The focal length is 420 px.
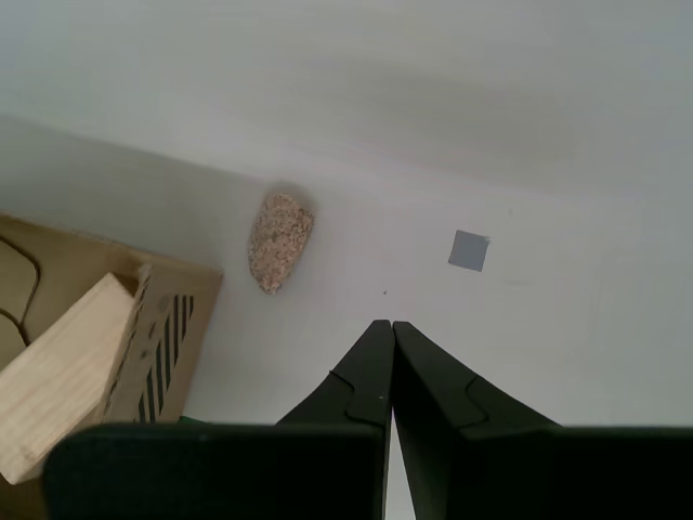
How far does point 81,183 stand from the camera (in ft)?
1.08

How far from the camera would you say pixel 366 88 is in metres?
0.32

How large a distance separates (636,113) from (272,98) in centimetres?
27.5

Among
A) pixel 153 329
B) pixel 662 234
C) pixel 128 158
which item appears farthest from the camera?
pixel 128 158

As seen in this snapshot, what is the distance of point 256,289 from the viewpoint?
0.31m

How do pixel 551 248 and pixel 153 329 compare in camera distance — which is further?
pixel 551 248

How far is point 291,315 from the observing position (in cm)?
31.1

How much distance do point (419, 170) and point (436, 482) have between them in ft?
0.89

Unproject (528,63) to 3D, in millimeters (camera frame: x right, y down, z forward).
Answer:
(134, -152, 319)

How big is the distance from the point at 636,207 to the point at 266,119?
283 mm

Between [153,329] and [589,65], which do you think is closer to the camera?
[153,329]

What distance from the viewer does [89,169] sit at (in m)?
0.33

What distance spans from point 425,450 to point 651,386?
0.30 metres

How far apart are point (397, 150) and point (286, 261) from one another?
0.12m

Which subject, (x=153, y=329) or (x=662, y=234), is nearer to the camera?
(x=153, y=329)

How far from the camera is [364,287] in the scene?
0.31m

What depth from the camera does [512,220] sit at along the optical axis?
1.011 feet

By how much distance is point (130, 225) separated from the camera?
0.32m

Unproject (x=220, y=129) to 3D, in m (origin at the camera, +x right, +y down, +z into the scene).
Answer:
(-0.104, -0.104, 0.327)

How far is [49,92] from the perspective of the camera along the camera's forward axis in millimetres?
337

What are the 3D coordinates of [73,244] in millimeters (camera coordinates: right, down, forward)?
(-214, -14, 319)

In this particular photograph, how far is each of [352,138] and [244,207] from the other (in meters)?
0.10

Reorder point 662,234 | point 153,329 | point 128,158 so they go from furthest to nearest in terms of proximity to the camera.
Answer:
1. point 128,158
2. point 662,234
3. point 153,329
